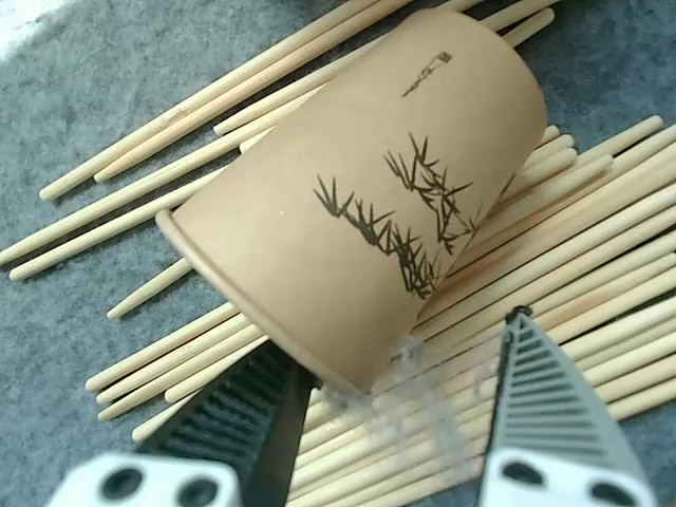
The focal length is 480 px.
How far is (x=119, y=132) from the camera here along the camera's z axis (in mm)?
193

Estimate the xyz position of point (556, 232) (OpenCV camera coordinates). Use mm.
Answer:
(71, -6, 156)

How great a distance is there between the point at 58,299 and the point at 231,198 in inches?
5.12

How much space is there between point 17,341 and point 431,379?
165mm

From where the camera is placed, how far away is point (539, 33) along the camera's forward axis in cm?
16.6

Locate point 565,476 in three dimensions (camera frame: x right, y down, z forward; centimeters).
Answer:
(3.5, 3.4, 7.3)

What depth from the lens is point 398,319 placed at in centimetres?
10.9

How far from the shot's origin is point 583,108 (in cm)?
16.2

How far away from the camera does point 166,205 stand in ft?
0.60

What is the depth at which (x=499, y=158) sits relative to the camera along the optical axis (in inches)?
4.62

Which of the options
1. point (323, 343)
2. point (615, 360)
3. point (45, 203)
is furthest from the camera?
point (45, 203)

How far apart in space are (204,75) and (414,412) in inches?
5.85

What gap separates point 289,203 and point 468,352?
0.303ft

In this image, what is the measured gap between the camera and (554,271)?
0.512 feet

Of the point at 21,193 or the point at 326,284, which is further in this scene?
the point at 21,193

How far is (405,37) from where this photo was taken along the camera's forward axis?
0.12 metres

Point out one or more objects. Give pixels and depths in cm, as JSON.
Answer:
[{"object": "paper cup", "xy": [370, 202], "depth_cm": 10.2}, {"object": "loose chopsticks", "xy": [592, 243], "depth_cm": 15.3}]

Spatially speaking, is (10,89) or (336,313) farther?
(10,89)
